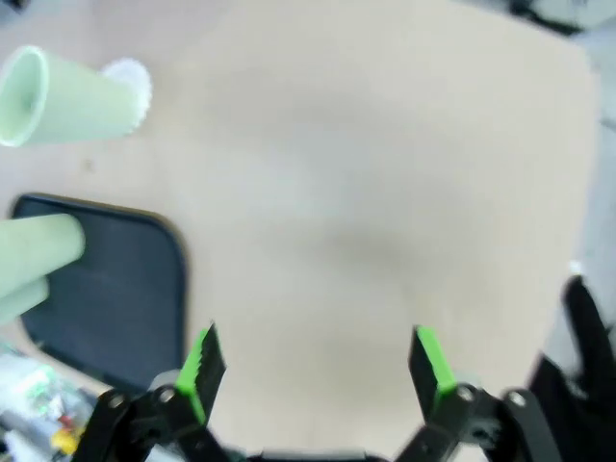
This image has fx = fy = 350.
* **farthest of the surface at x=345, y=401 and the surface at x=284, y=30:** surface at x=345, y=401
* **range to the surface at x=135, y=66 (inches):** 13.2
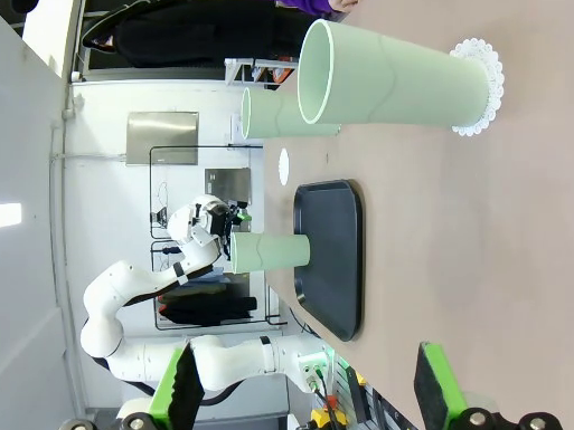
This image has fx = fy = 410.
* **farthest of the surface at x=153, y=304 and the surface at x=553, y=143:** surface at x=153, y=304
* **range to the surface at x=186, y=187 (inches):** 173.9
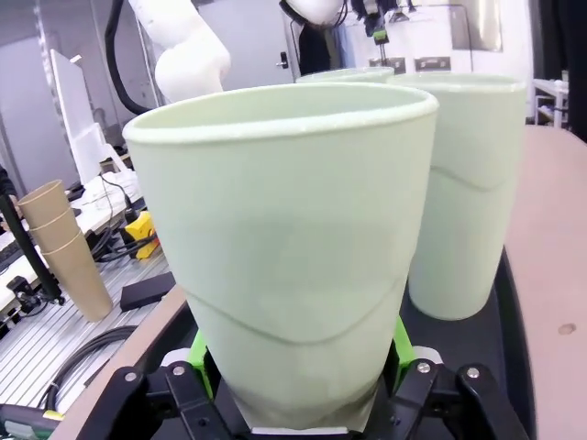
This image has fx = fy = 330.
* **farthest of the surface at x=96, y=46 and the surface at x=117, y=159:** surface at x=96, y=46
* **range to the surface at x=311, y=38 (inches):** 129.1
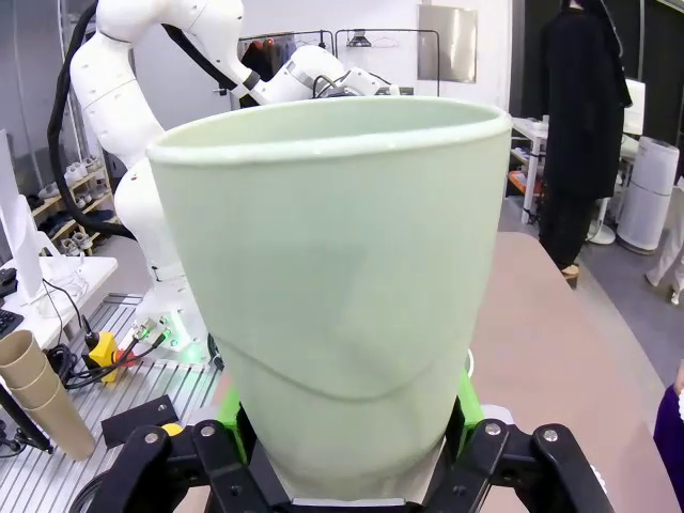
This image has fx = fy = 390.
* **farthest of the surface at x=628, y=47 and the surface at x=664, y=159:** surface at x=628, y=47
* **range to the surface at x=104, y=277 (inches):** 36.2
